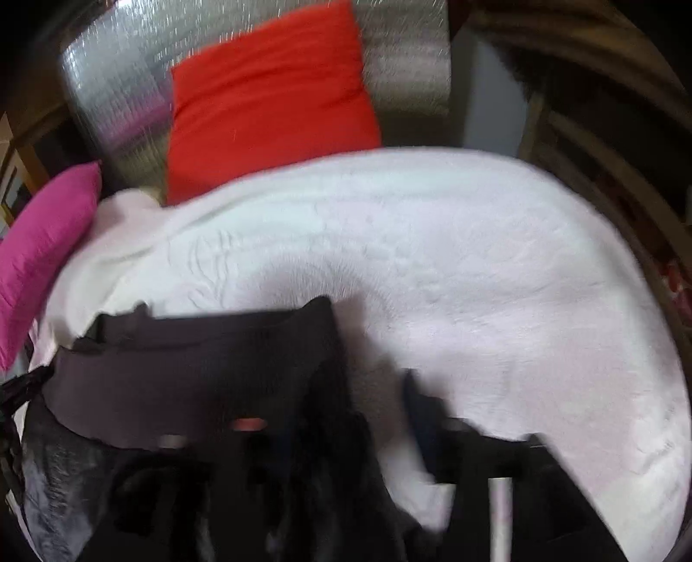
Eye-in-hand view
How far away from the viewer does the surface at (548, 272) sit?

Around 16 cm.

Tell me how far into the scene the red pillow at (268, 95) sits, measured from the camera.

I'd say 30 cm.

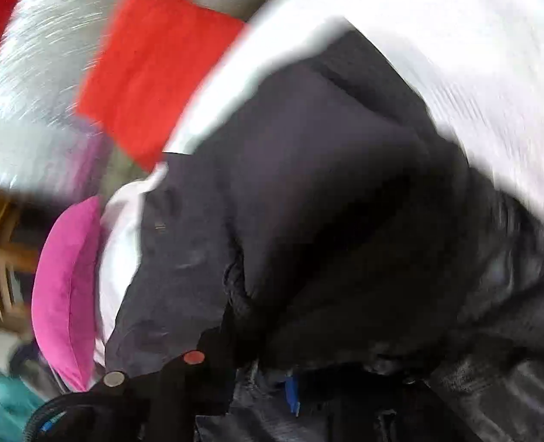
How far away from the viewer does the surface at (130, 118) sit?

Around 49 cm.

Tell me how far into the scene the surface at (56, 388) sits, measured from the camera.

I'd say 47 cm.

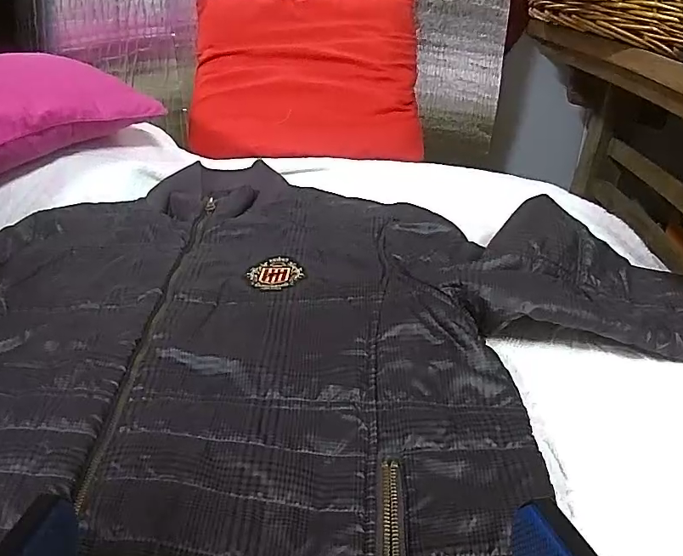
How far away from the viewer does the jacket at (265, 411) sit?

Around 30 cm.

Tell me how far into the scene the surface at (58, 513) sits, measured from the camera.

I'd say 9 cm.

